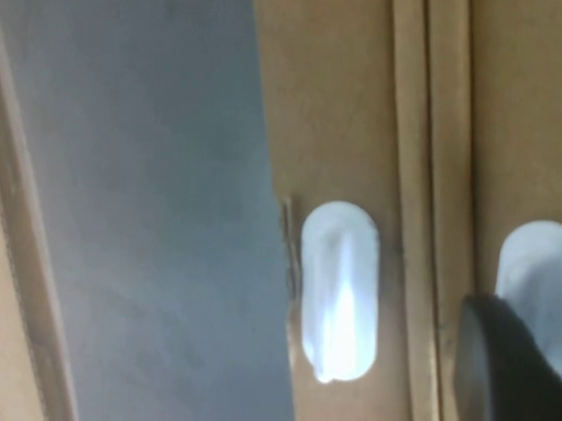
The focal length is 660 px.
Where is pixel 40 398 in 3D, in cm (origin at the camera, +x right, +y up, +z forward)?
(-6.3, -4.9, 17.6)

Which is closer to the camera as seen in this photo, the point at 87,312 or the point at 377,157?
the point at 377,157

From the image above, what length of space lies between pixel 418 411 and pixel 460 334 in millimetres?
19

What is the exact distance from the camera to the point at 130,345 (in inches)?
6.45

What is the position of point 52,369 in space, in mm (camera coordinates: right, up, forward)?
(-60, -42, 175)

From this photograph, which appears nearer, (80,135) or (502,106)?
(502,106)

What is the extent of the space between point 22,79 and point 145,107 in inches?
1.29

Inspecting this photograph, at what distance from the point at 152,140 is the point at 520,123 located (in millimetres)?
77

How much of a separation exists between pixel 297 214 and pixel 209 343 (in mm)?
45

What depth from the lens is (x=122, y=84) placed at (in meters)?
0.14

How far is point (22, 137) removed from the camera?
0.522 ft

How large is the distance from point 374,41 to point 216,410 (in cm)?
9.7

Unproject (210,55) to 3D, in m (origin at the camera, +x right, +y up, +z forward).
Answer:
(-0.014, 0.031, 0.134)

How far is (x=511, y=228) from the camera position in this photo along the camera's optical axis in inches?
4.38

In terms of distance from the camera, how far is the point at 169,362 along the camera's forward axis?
0.16 meters

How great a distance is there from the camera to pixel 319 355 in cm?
13.0

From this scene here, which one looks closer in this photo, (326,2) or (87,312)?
(326,2)

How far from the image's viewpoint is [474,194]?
113 mm

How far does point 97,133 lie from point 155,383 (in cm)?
6.2

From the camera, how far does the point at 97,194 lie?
155 mm

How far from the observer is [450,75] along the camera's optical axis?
0.356ft
